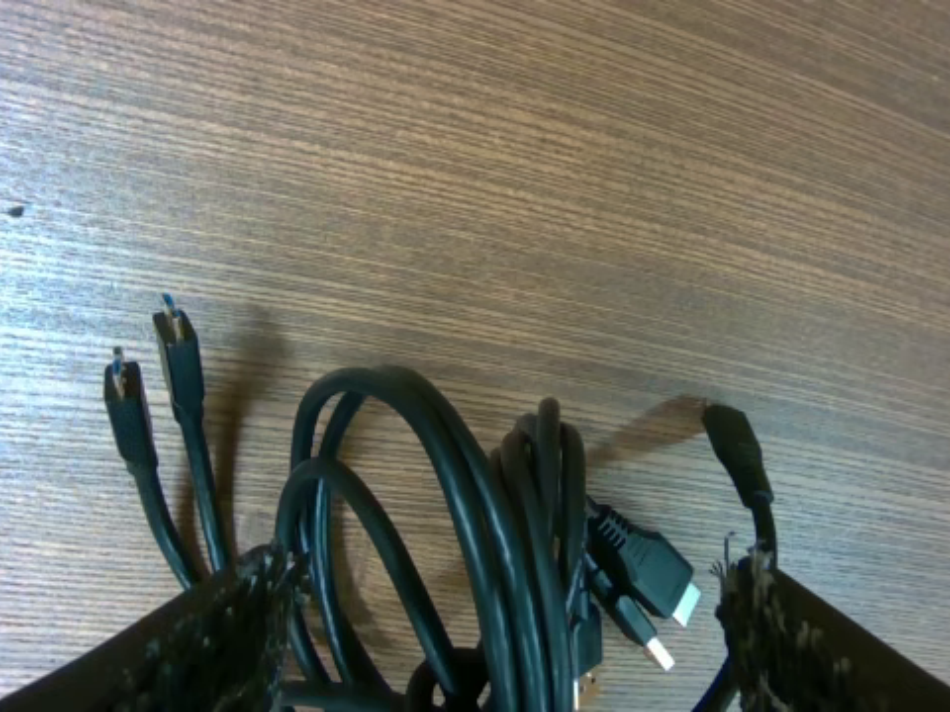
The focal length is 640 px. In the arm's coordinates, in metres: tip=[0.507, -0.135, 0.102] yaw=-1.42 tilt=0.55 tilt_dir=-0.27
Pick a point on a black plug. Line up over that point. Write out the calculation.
Black plug: pixel (646, 566)
Where the gripper would land: (488, 555)
Error right in the image ~ 0.070 m
Error up in the image ~ -0.030 m
Image right, in the arm's axes = (cos(yaw), sin(yaw)) = (cos(-1.42), sin(-1.42)) = (0.150, -0.989)
Image up, in the arm's axes = (-sin(yaw), cos(yaw)) = (0.989, 0.150)
Move = error right * image right + error up * image up = 0.070 * (0.150, -0.989) + (-0.030) * (0.989, 0.150) = (-0.019, -0.074) m
New position = tip + move = (0.507, -0.135) + (-0.019, -0.074) = (0.488, -0.209) m
Length of the move = sqrt((-0.019)**2 + (-0.074)**2) = 0.076 m
Already lined up (within 0.02 m)? 0.076 >= 0.02, so no
